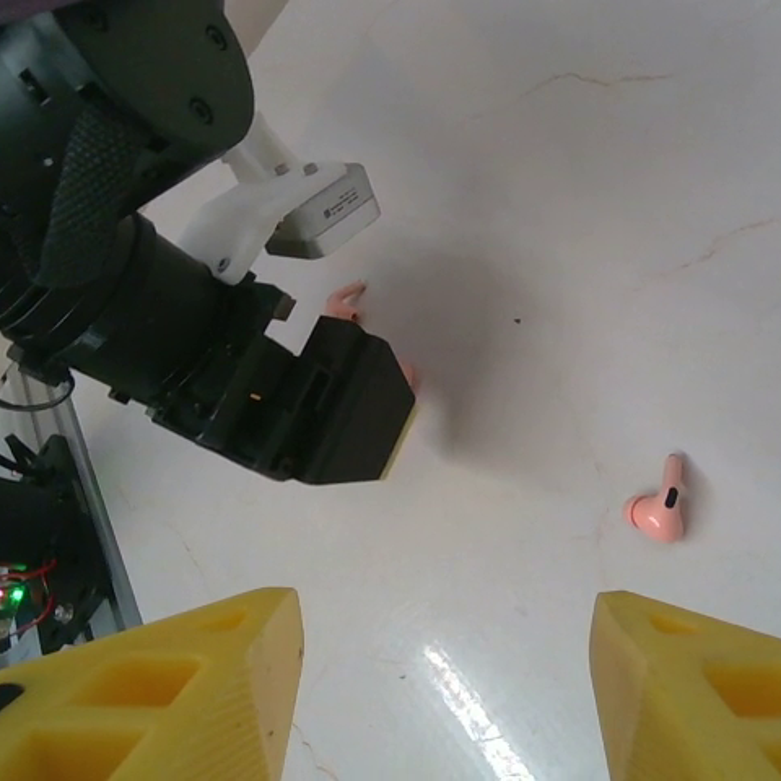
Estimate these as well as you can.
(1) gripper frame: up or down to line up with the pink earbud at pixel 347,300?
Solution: Down
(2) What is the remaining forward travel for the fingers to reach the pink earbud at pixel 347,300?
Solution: 303 millimetres
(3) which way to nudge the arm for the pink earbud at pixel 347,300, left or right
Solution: Left
